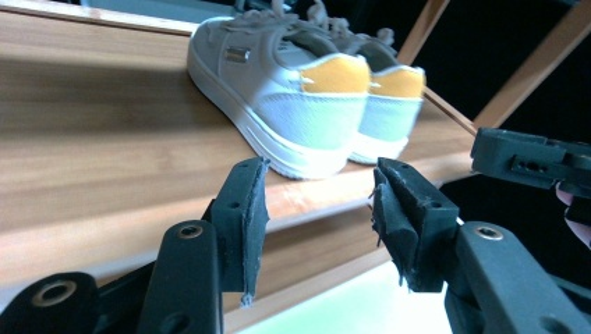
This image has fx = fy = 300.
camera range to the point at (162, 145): 16.4 centimetres
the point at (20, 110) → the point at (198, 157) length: 8.8 centimetres
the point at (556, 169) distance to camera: 16.8 centimetres
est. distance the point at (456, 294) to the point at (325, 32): 16.8 centimetres
